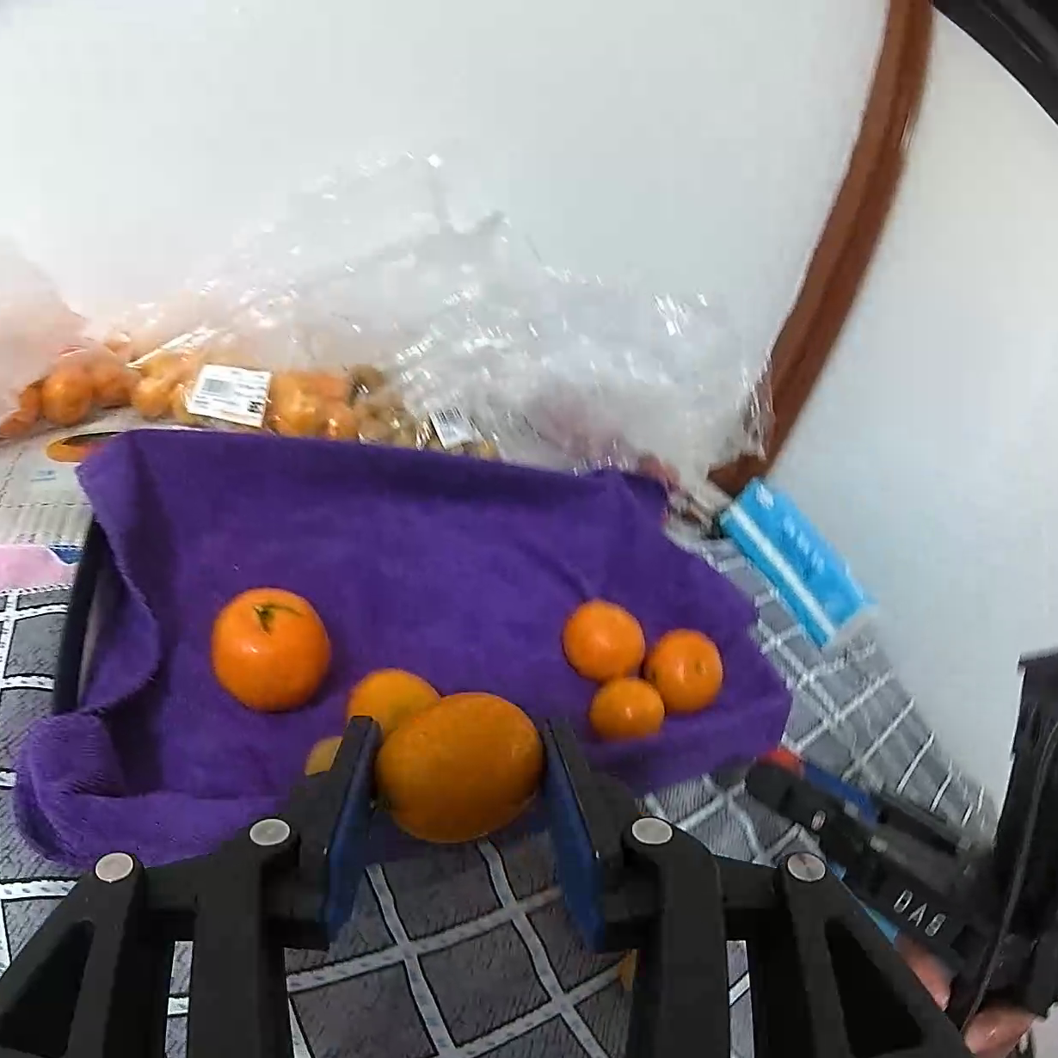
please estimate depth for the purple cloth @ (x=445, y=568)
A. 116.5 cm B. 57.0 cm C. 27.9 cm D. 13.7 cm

C.

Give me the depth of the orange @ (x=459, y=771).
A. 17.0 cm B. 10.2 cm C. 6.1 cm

B.

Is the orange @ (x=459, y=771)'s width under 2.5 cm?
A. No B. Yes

A.

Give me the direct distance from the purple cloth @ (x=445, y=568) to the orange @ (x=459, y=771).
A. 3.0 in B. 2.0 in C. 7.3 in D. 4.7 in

C.

